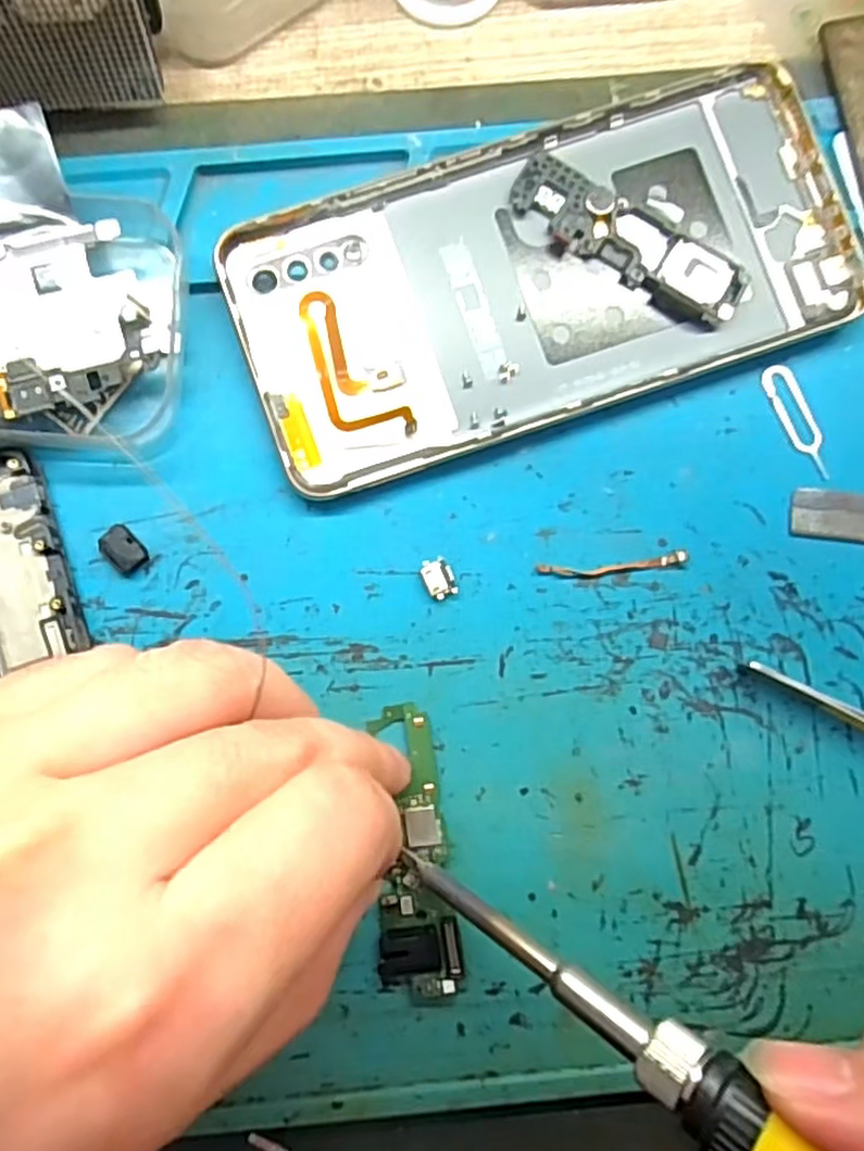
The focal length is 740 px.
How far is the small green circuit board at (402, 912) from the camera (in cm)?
18.0
